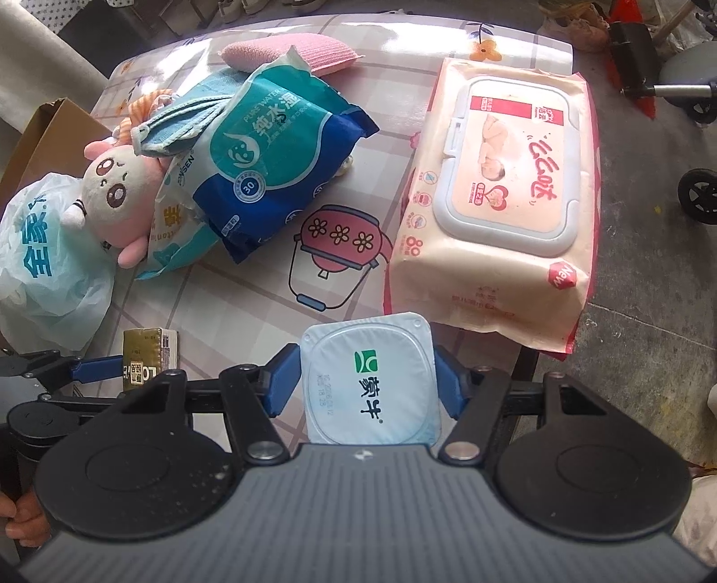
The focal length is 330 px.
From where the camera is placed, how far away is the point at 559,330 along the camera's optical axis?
0.154 metres

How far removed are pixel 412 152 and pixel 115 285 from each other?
31.9 cm

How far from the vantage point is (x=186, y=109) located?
0.190m

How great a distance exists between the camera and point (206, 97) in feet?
0.659

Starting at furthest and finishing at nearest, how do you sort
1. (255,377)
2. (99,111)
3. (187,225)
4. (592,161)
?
(99,111), (187,225), (592,161), (255,377)

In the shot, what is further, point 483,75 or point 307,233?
point 307,233

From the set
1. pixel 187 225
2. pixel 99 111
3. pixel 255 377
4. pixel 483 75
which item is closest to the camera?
pixel 255 377

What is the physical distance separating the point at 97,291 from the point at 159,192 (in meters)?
0.122

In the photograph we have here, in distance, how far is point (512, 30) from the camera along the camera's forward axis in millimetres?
245

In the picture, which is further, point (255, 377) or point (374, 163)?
point (374, 163)

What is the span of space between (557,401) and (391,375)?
71 millimetres

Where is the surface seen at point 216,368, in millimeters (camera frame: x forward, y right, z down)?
(234, -113, 72)

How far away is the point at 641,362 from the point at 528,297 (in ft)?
2.083

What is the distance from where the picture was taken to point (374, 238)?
0.232 m

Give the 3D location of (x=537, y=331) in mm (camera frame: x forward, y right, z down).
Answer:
(161, 93, 30)

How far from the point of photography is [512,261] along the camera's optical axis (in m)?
0.154

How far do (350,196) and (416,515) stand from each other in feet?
0.738

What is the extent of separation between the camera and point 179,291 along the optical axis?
260 mm

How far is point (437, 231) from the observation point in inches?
6.72

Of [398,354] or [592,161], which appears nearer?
[398,354]

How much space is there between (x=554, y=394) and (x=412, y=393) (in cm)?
6.3

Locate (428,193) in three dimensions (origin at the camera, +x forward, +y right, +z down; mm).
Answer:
(176, 35, -44)

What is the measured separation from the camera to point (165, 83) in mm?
362
